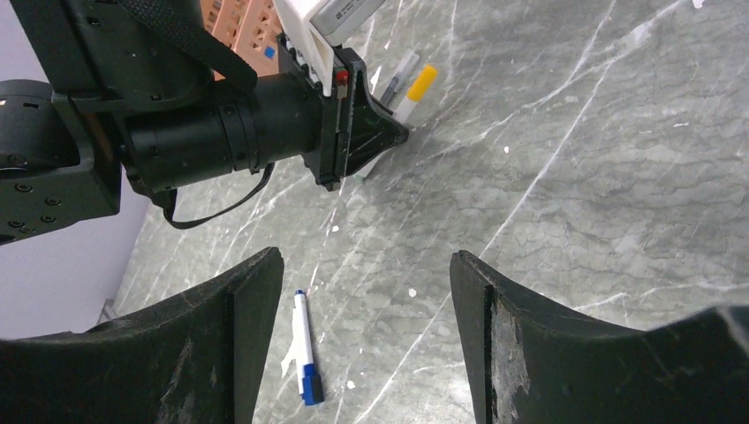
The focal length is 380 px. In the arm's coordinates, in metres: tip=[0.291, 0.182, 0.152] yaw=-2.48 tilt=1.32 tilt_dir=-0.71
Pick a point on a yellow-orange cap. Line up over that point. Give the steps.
Yellow-orange cap: at (422, 83)
Going straight down, the gripper lands at: (508, 301)
Gap right in the image ≈ -0.037 m
Gap up in the image ≈ 0.177 m
Image right, in the arm's axes = (cos(yaw), sin(yaw)) = (cos(-2.48), sin(-2.48)) = (-0.789, -0.614)
Image up, in the arm's axes = (-sin(yaw), cos(yaw)) = (0.614, -0.789)
Move = gap right · image right + gap up · image up = -0.037 · (-0.789, -0.614) + 0.177 · (0.614, -0.789) = (0.138, -0.117) m
Target = tip + move = (0.291, 0.182) + (0.138, -0.117) = (0.429, 0.065) m
Length of the move = √(0.138² + (-0.117)²) = 0.181 m
Already lined up (within 0.02 m)? 0.181 ≥ 0.02, so no
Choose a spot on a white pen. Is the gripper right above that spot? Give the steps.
White pen: at (310, 382)
Going straight down, the gripper lands at: (508, 301)
Gap right in the image ≈ -0.178 m
Gap up in the image ≈ -0.053 m
Image right, in the arm's axes = (cos(yaw), sin(yaw)) = (cos(-2.48), sin(-2.48)) = (-0.789, -0.614)
Image up, in the arm's axes = (-sin(yaw), cos(yaw)) = (0.614, -0.789)
Move = gap right · image right + gap up · image up = -0.178 · (-0.789, -0.614) + (-0.053) · (0.614, -0.789) = (0.108, 0.151) m
Target = tip + move = (0.291, 0.182) + (0.108, 0.151) = (0.399, 0.333) m
Length of the move = √(0.108² + 0.151²) = 0.186 m
Lined up (within 0.02 m)? 0.186 ≥ 0.02, so no
